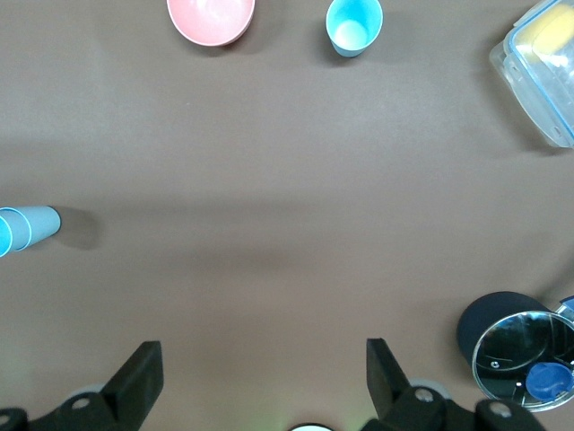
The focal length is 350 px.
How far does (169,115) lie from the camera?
1.961ft

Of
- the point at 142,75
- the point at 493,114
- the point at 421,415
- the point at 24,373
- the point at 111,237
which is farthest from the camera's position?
the point at 24,373

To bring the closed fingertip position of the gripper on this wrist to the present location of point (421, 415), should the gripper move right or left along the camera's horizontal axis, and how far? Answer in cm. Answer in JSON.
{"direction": "right", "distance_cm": 4.7}

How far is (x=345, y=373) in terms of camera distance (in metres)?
0.659

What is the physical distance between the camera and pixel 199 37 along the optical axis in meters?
0.541

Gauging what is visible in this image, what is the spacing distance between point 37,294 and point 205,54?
0.574 m

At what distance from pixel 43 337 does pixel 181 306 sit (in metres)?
0.313

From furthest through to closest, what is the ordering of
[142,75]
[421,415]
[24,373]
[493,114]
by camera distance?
[24,373], [142,75], [493,114], [421,415]

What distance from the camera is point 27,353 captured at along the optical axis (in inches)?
28.33

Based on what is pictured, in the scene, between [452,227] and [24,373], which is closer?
[452,227]

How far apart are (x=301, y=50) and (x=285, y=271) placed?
1.229ft

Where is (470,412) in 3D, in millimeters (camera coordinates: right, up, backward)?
(54, -59, -103)

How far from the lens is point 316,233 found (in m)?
0.610

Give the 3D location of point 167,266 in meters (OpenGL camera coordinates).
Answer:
(-0.229, -0.093, -0.651)

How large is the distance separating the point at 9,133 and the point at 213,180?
0.391 m

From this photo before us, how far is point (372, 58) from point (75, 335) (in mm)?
766

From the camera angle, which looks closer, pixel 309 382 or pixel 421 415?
pixel 421 415

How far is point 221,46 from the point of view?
569 mm

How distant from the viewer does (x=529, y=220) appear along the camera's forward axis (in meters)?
0.571

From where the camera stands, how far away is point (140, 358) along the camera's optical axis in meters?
0.130

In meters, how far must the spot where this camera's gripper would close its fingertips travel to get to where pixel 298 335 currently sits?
0.515

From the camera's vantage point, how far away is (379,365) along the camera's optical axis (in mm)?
126

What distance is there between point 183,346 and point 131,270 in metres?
0.179

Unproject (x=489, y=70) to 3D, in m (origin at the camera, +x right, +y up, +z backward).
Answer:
(0.310, 0.227, -0.534)

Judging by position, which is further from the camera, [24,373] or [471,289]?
[24,373]

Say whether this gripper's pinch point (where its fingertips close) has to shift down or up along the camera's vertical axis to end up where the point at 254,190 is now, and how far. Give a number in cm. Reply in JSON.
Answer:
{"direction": "up", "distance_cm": 10.5}

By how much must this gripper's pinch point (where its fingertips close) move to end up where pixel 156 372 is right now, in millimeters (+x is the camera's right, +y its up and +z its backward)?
(-44, -5, 21)
